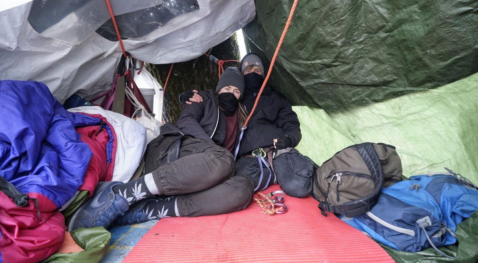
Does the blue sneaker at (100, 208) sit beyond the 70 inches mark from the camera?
No
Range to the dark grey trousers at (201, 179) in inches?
38.8 inches
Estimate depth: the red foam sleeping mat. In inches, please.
34.3 inches
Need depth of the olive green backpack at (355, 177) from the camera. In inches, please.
38.9 inches
